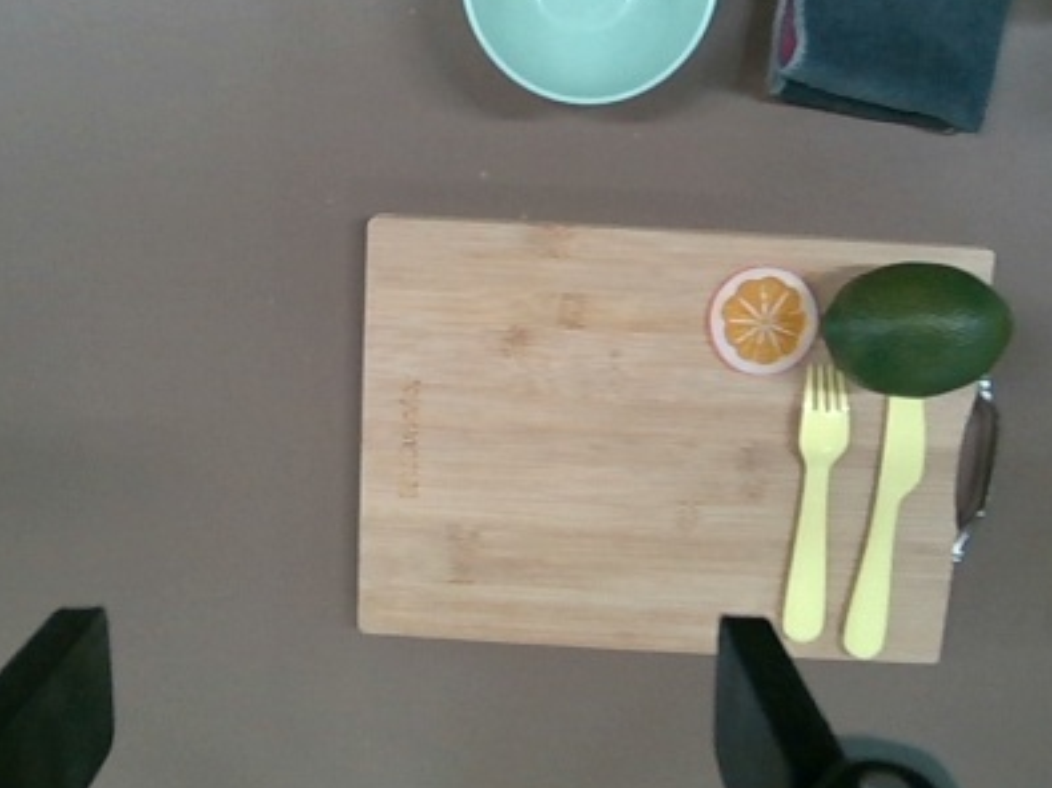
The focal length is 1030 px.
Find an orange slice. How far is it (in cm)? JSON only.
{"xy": [765, 307], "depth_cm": 54.6}
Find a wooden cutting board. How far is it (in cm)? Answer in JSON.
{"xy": [581, 485], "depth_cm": 57.2}
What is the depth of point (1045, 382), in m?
0.56
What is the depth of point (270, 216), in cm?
56.4
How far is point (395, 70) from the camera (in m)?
0.55
